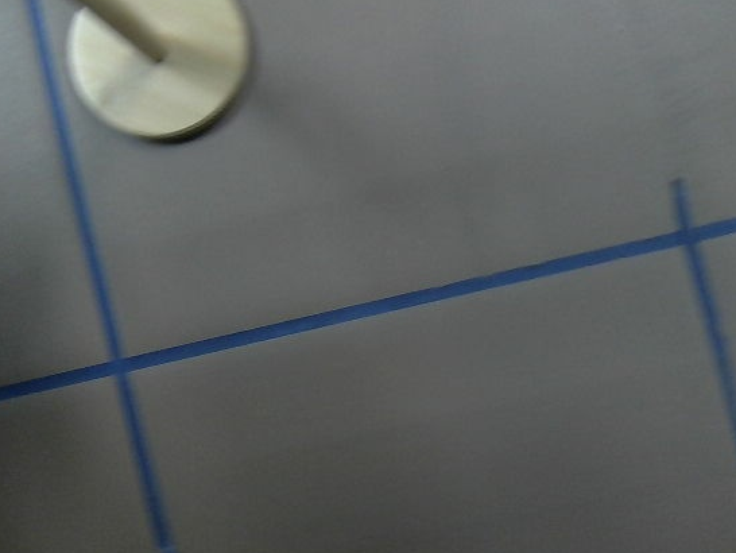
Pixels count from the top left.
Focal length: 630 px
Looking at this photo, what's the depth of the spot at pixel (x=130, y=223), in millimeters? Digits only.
451
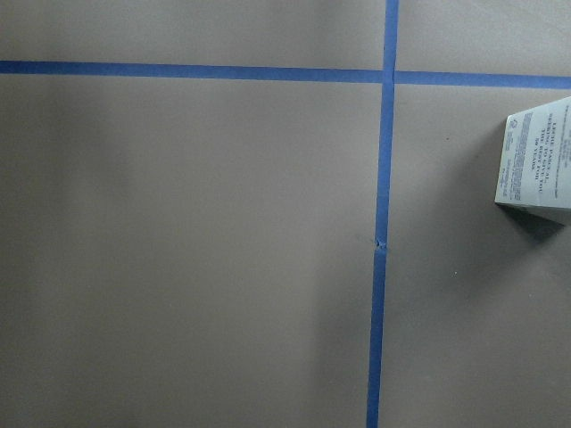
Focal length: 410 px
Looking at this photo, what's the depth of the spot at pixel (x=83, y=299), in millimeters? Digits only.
342
